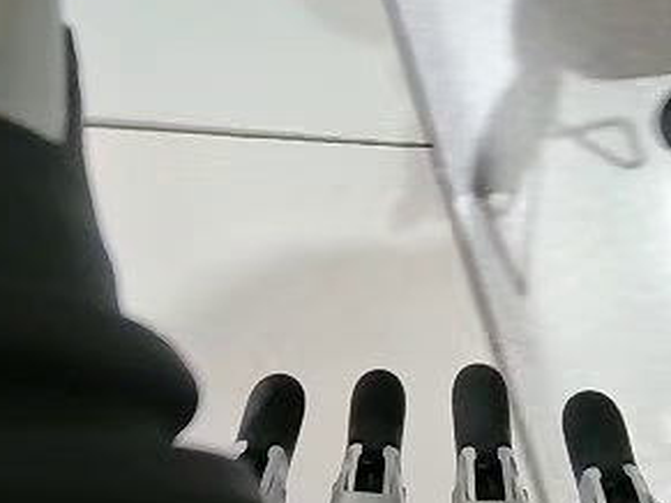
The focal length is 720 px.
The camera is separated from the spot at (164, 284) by 25.2 cm.
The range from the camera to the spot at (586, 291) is 58.5 cm.
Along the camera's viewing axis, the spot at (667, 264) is 56.0 cm out.
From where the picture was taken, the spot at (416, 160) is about 51.7 cm away.
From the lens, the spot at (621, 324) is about 57.7 cm away.
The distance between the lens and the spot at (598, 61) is 56.7 cm.
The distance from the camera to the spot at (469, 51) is 60.6 cm.
